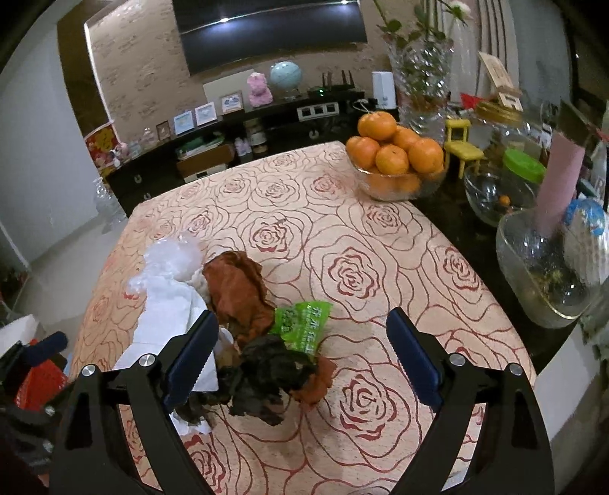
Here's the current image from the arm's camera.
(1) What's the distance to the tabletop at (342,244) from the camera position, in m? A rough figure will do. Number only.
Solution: 0.32
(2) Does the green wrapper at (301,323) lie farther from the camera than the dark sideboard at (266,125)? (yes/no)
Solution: No
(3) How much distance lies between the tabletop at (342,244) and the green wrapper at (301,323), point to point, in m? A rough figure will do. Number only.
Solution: 0.14
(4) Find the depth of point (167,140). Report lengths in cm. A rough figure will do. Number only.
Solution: 111
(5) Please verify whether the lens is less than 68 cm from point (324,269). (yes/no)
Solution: Yes
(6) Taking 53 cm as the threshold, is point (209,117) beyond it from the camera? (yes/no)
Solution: Yes
